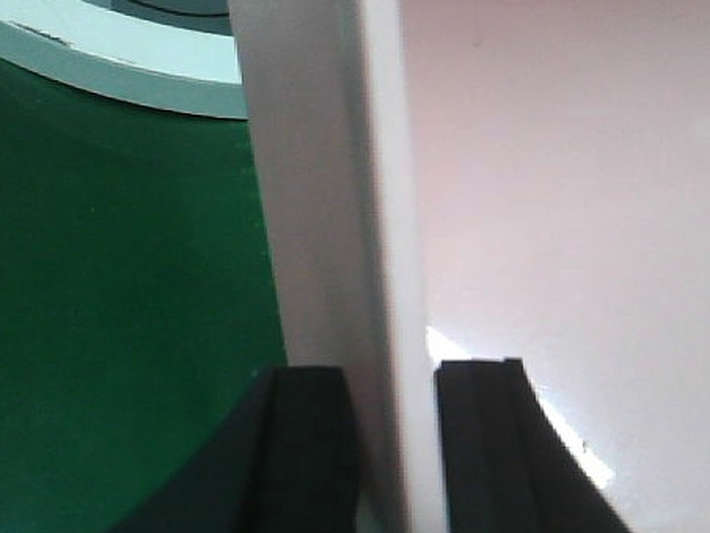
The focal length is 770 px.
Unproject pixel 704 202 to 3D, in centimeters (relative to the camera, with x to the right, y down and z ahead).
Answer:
(10.1, -1.9, 22.0)

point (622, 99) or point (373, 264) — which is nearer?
point (373, 264)

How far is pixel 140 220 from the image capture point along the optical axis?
43.4cm

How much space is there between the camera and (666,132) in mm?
218

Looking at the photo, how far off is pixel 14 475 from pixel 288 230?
0.252 metres

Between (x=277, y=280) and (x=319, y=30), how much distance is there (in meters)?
0.096

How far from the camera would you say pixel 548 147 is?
0.208 m

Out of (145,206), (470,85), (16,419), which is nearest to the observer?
(470,85)

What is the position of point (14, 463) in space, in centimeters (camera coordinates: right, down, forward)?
(-14.8, 8.5, 35.7)

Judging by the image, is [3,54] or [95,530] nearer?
[95,530]

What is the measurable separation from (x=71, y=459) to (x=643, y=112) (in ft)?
0.959

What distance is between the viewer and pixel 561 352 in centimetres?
20.4

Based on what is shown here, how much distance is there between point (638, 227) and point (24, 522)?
0.947 ft

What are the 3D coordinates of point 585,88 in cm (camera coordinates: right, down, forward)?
(6.4, -4.9, 21.1)

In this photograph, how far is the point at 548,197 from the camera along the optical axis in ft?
0.679

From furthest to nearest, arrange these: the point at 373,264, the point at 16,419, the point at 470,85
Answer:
the point at 16,419 → the point at 470,85 → the point at 373,264

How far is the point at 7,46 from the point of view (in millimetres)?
443

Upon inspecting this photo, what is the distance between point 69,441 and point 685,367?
0.278 m

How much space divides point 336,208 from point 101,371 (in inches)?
11.89

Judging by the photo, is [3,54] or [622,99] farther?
[3,54]

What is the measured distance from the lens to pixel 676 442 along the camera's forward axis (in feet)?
0.674

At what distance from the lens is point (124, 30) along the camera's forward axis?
0.443m

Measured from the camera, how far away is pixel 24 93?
449mm
